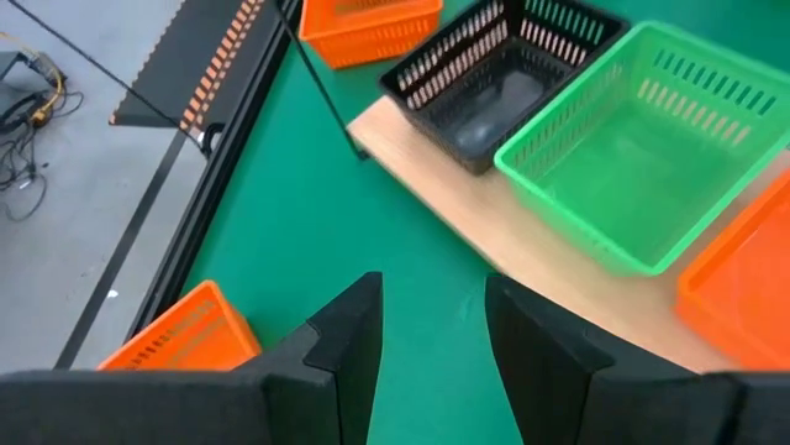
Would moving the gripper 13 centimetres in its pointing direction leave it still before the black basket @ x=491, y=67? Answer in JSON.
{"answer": true}
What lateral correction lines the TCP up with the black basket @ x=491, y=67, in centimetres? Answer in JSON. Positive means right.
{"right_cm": 7.4}
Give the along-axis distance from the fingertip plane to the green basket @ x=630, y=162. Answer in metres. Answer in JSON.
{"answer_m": 0.196}
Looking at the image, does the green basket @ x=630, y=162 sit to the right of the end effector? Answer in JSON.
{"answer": true}
